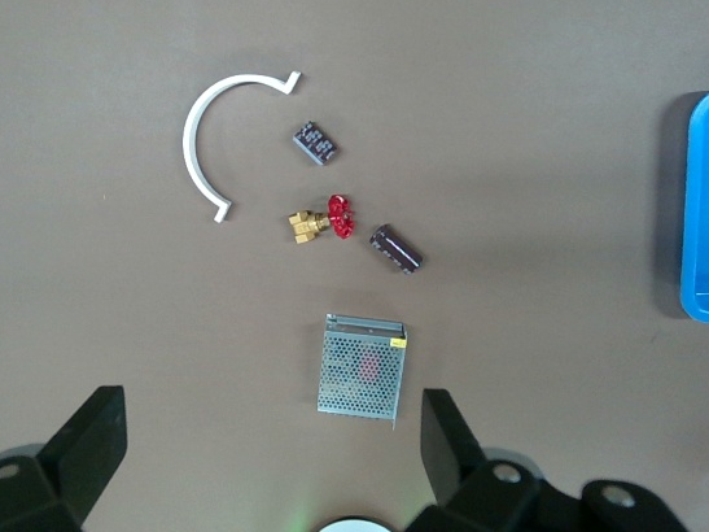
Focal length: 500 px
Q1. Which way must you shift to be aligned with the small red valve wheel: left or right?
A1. Right.

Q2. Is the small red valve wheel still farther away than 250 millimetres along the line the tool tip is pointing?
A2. Yep.

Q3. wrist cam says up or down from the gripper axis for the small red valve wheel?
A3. Up.

